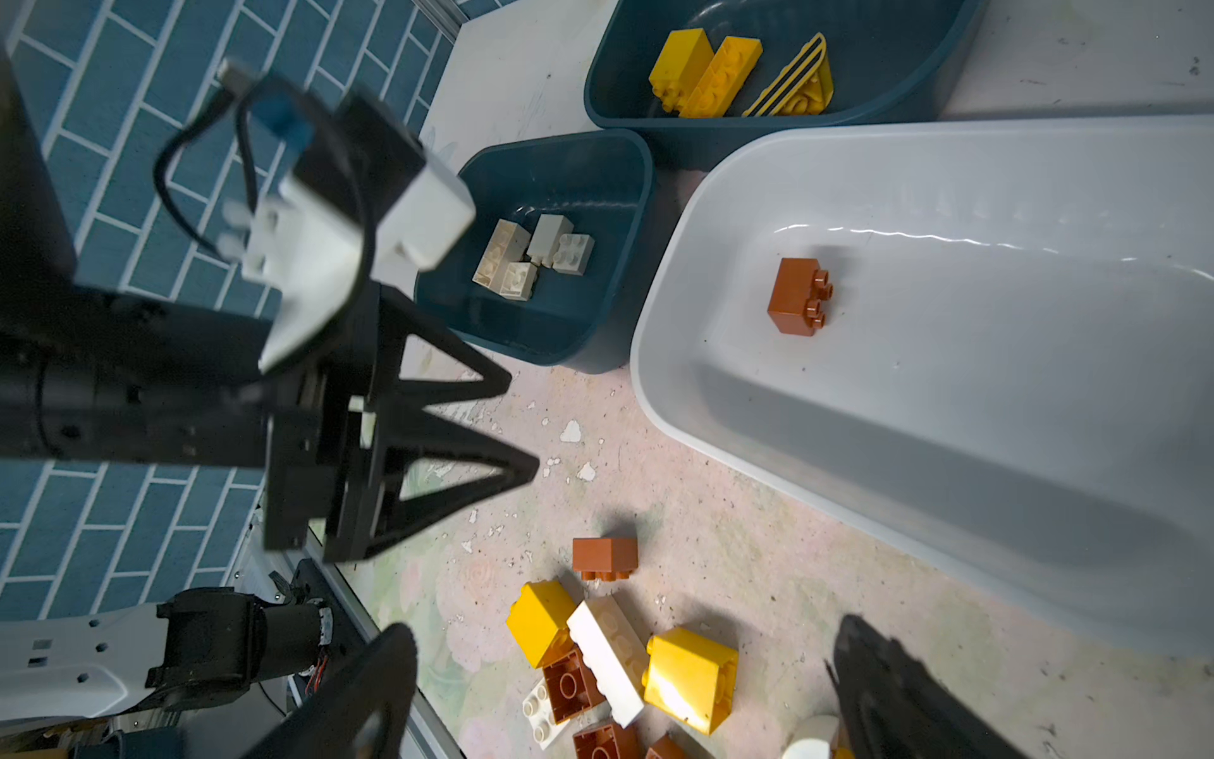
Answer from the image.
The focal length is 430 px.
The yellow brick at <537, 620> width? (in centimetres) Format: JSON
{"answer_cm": 4}
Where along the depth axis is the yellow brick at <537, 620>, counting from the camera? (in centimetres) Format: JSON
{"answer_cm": 28}
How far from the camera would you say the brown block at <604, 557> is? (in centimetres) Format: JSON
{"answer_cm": 27}
